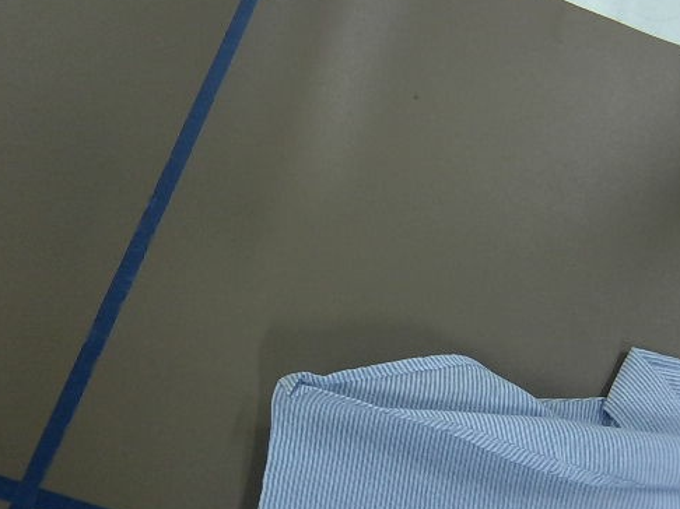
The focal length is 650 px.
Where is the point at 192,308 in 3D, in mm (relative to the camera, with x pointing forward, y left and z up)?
(355, 79, -29)

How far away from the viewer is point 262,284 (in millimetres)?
364

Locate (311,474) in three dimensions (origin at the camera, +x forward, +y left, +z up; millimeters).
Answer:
(339, 15, -114)

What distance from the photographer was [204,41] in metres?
0.40

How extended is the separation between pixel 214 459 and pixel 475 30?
0.32 m

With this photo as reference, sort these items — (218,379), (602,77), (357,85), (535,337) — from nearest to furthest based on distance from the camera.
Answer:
(218,379) → (535,337) → (357,85) → (602,77)

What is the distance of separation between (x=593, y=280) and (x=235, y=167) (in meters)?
0.23

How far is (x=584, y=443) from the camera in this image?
14.15 inches

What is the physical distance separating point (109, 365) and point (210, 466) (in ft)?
0.24

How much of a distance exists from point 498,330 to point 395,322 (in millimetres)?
62

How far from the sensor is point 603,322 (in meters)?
0.39

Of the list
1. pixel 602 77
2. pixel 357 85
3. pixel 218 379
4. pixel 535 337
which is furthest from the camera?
pixel 602 77

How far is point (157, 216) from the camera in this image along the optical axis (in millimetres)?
366

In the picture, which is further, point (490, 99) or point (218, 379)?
point (490, 99)

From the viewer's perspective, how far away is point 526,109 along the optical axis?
0.42 m

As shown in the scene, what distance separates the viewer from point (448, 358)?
363 millimetres

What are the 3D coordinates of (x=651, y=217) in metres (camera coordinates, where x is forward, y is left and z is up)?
(0.415, -0.202, 0.024)

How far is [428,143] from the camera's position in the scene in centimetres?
40.6

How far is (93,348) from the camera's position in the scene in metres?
0.34

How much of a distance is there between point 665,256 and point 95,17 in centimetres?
38.2

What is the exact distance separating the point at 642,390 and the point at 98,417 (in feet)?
1.00

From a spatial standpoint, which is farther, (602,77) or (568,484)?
(602,77)

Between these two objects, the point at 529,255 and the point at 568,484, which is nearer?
the point at 568,484
